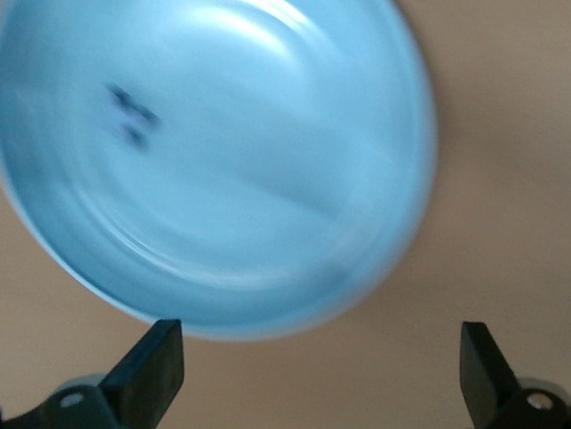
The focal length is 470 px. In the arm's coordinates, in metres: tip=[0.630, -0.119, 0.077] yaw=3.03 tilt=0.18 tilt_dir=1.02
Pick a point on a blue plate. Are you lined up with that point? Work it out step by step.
Blue plate: pixel (207, 106)
Where the gripper would land: (339, 267)
Error right in the image: about -0.062 m
Error up in the image: about 0.076 m
Image right, in the arm's axes = (cos(yaw), sin(yaw)) = (cos(3.03), sin(3.03)) = (-0.994, 0.111)
Image up, in the arm's axes = (-sin(yaw), cos(yaw)) = (-0.111, -0.994)
Move = error right * image right + error up * image up = -0.062 * (-0.994, 0.111) + 0.076 * (-0.111, -0.994) = (0.053, -0.082) m
Target = tip + move = (0.630, -0.119) + (0.053, -0.082) = (0.683, -0.201) m
Distance to move = sqrt(0.053^2 + (-0.082)^2) = 0.098 m
Lined up (within 0.02 m)? 0.098 >= 0.02, so no
